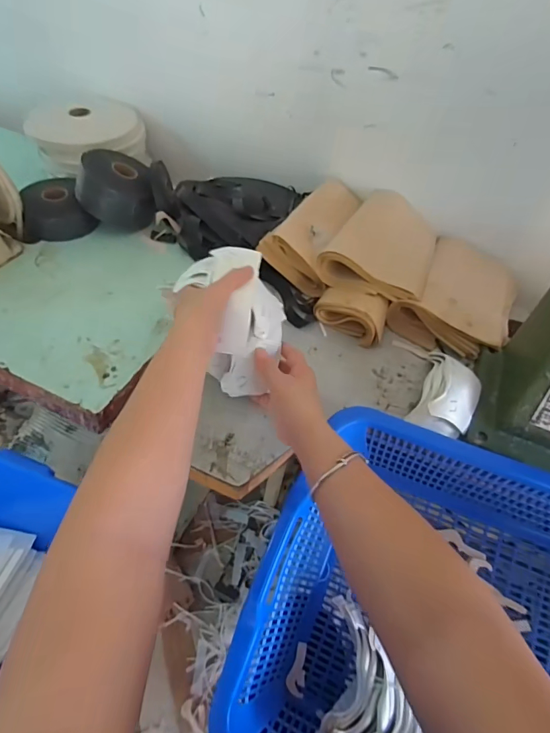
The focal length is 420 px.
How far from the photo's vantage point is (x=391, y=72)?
627 mm

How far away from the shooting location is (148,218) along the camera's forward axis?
0.718 metres

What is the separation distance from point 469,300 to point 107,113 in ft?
2.429

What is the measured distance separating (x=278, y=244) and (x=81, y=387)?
0.350m

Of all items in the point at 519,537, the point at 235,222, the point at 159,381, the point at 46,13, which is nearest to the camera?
the point at 159,381

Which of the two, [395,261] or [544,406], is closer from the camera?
[544,406]

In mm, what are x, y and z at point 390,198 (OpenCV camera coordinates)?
(202, -294, 741)

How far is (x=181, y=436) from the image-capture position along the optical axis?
369mm

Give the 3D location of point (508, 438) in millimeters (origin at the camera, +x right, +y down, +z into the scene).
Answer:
(279, 86, 506)

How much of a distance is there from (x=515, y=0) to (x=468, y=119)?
135 mm

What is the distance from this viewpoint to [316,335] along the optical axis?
62.6 centimetres

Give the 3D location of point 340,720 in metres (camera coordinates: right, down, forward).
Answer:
(0.070, 0.382, 0.449)

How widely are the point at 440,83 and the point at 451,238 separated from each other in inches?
9.31

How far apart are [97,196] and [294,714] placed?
80.1cm

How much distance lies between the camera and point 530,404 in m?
0.491

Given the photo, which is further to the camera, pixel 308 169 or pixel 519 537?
pixel 308 169

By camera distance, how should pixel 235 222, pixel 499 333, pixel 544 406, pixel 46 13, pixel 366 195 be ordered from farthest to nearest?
pixel 46 13 > pixel 366 195 > pixel 235 222 > pixel 499 333 > pixel 544 406

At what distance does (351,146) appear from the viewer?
28.49 inches

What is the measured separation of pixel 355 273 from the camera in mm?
626

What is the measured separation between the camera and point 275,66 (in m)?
0.696

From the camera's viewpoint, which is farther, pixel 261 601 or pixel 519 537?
pixel 519 537

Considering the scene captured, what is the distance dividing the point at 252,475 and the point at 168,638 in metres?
0.727

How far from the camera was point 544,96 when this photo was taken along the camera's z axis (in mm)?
575
